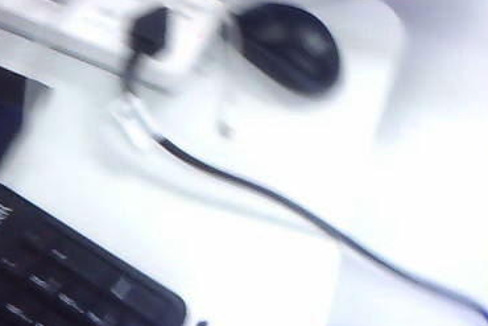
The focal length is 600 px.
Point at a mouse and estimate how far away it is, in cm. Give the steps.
Location: (282, 46)
Edges: (241, 9), (338, 80)
Span in pixels = √((338 − 241)² + (80 − 9)²) = 120 px
Physical span ≈ 10.1 cm
Distance from the camera = focal length × physical span / span in pixels = 600 × 10.1 / 120 = 50.5 cm
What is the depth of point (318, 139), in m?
0.45
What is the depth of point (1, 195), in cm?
36.9
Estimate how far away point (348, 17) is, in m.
0.53
